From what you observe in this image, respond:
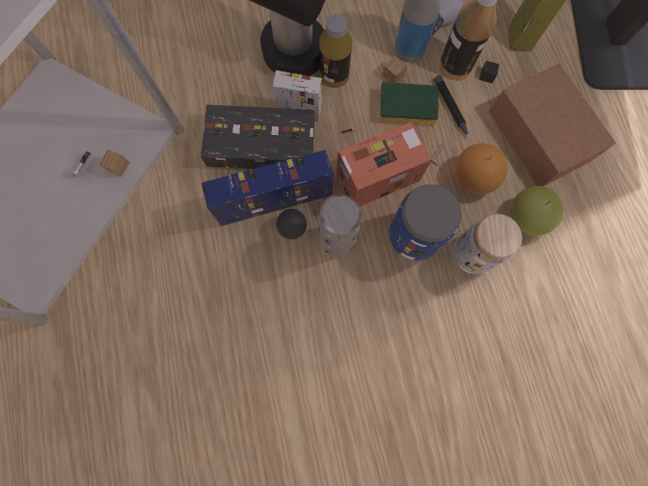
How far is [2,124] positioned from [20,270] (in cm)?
23.7

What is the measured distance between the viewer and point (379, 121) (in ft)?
2.456

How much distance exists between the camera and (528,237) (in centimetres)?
70.6

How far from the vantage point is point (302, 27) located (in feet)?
2.255

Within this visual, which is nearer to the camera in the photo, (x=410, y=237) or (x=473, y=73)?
(x=410, y=237)

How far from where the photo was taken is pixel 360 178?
64.0 centimetres

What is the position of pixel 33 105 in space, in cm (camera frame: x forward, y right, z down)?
(74.5, -45.3, -21.5)

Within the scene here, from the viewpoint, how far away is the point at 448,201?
595mm

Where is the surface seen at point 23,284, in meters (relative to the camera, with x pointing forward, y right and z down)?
(0.677, -0.425, 0.060)

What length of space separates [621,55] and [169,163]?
0.787 metres

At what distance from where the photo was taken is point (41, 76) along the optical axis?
0.758 metres

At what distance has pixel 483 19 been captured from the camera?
25.31 inches

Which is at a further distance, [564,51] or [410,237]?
[564,51]

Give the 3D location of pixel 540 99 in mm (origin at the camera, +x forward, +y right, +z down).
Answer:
(690, 333, -220)

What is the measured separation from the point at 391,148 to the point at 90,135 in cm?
46.7

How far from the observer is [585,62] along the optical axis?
2.530 feet

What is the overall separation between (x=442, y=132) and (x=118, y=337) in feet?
1.922

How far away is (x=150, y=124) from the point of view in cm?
73.8

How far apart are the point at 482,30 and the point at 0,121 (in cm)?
74.3

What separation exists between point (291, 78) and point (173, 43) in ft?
0.822
